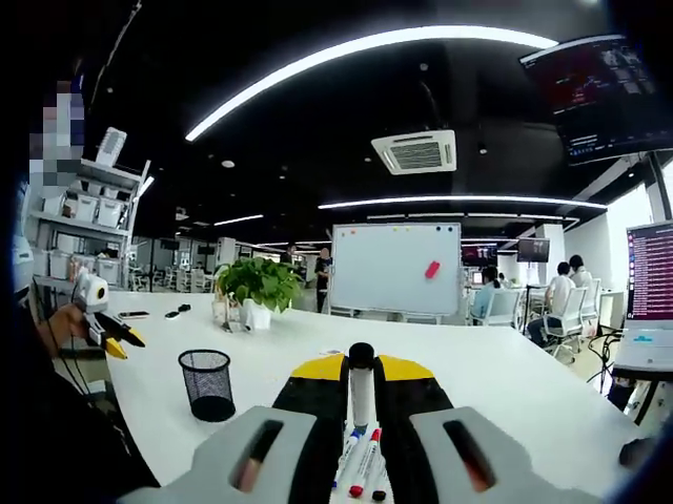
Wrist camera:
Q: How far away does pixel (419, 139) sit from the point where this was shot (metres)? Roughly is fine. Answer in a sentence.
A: Along the camera's viewing axis, pixel (419, 139) is 2.13m out.
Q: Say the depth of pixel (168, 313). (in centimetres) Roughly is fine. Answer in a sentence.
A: Pixel (168, 313) appears at a camera distance of 73cm.
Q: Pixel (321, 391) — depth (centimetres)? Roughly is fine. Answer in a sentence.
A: Measured from the camera, pixel (321, 391) is 7cm away.
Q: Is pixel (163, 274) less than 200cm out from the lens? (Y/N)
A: N
